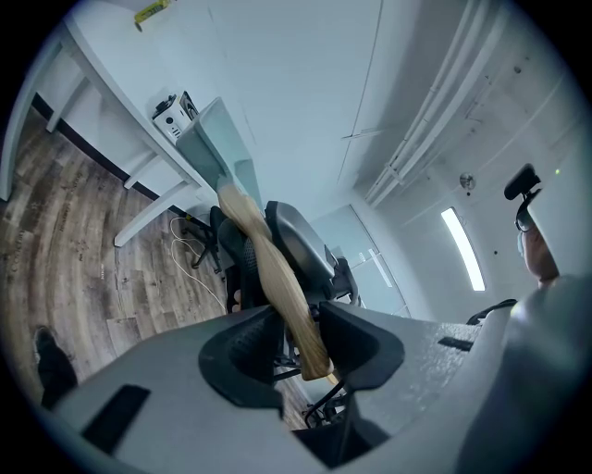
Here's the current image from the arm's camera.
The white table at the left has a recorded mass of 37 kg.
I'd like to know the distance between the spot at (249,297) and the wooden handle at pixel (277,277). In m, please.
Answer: 0.05
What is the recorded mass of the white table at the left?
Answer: The recorded mass of the white table is 37 kg.
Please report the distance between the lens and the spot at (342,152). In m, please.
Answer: 1.63
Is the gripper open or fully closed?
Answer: The gripper is open, with a gap between its jaws.
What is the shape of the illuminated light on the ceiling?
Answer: The illuminated light is a long, narrow rectangle.
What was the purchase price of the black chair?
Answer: The photo cannot show its price.
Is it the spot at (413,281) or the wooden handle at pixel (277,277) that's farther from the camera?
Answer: spot at (413,281)
